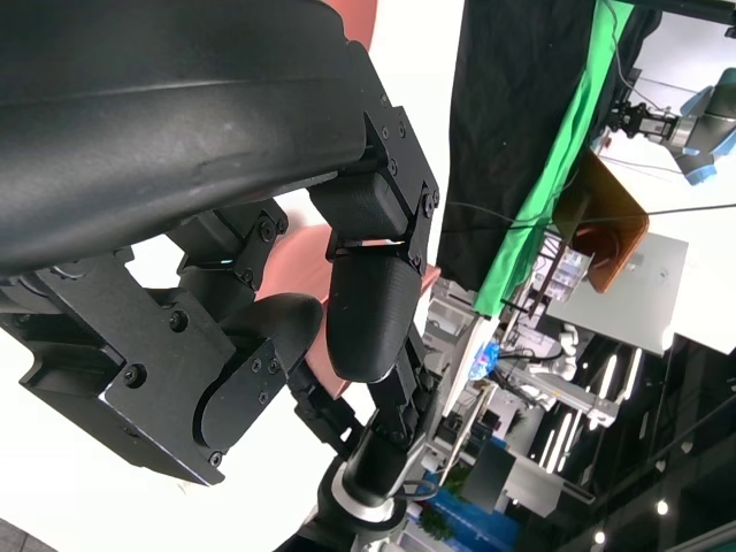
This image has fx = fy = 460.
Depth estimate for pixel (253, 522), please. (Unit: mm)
520 millimetres
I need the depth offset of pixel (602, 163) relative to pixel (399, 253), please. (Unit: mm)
1079 millimetres
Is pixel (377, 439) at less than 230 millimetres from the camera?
no
